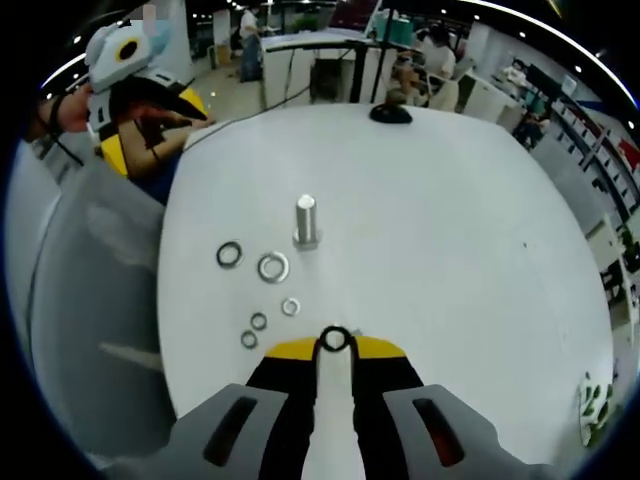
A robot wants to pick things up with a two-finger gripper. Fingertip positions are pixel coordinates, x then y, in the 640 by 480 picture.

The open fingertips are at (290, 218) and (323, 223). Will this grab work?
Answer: Yes

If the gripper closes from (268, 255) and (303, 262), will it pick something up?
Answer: No

